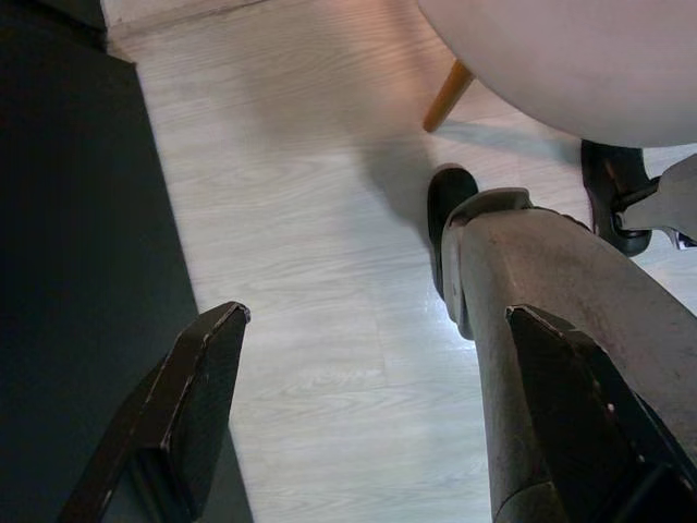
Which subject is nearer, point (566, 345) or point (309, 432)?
point (566, 345)

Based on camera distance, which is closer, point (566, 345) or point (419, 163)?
point (566, 345)

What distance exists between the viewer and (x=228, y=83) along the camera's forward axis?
58.5 cm

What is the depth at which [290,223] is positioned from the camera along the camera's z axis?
0.62 meters

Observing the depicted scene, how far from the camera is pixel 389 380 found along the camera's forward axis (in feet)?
2.16

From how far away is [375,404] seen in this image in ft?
2.19

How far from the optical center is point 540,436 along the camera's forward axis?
3.67 inches

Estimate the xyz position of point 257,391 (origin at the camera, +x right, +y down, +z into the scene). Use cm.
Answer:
(-14.1, 19.7, 66.9)

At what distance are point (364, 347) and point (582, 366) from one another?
57.7 centimetres

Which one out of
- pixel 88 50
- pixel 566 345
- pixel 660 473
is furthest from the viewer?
pixel 88 50

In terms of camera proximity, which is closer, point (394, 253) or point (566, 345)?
point (566, 345)

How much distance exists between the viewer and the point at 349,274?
0.63 meters

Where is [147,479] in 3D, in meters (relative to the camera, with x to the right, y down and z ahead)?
(-0.032, 0.034, 0.069)

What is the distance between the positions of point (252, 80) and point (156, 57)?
0.13 m

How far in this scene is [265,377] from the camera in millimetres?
664

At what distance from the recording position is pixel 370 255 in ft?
2.03

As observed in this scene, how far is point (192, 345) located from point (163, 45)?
62.1 cm

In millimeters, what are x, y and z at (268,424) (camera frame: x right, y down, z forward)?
(-126, 250, 680)

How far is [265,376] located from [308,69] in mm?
438

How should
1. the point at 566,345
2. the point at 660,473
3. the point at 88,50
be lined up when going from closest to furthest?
the point at 660,473
the point at 566,345
the point at 88,50

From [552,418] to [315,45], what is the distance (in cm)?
57.7

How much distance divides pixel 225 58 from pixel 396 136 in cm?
24.7

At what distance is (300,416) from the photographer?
0.68 metres
